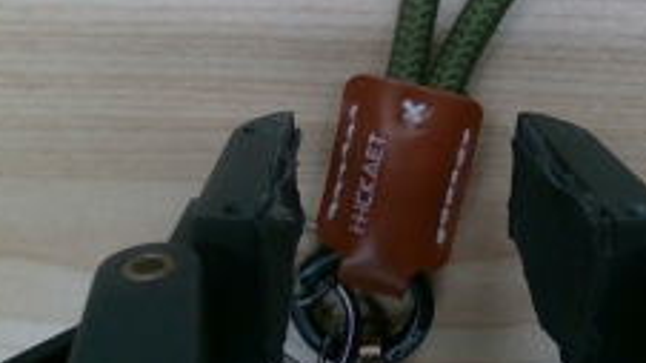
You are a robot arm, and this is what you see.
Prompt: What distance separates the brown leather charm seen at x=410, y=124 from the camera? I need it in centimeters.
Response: 10.6 cm

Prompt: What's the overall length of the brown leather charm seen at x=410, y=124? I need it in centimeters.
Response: 3.8 cm

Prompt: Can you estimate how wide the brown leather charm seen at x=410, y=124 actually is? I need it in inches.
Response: 0.9 in

